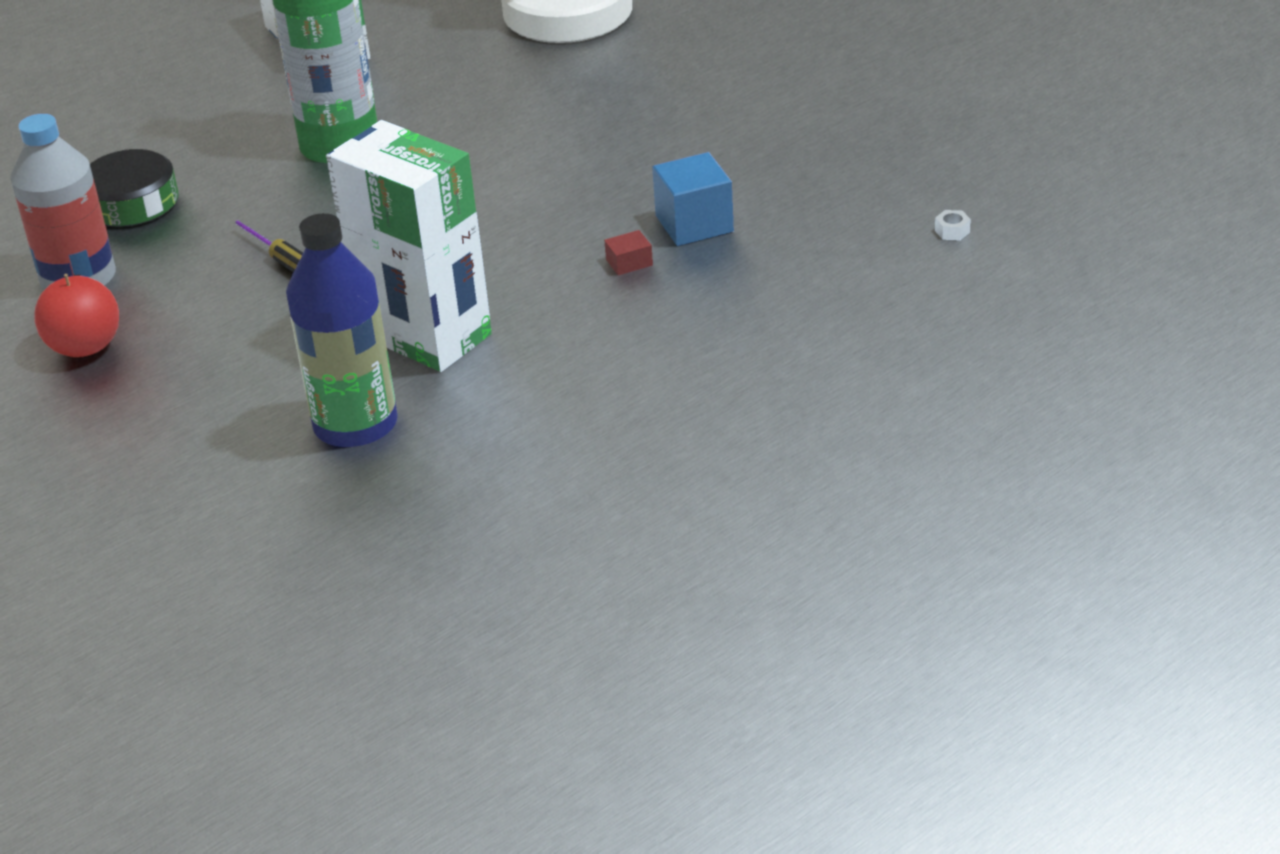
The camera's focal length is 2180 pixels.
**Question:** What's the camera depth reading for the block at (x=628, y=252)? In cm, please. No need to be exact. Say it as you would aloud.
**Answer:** one hundred eighty-three centimetres

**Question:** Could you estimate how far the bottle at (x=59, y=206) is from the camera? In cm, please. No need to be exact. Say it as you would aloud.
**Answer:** one hundred eighty-one centimetres

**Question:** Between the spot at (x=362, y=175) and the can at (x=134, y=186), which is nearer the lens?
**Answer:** the spot at (x=362, y=175)

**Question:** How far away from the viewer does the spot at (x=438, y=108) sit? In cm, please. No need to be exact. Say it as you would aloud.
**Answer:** two hundred eight centimetres

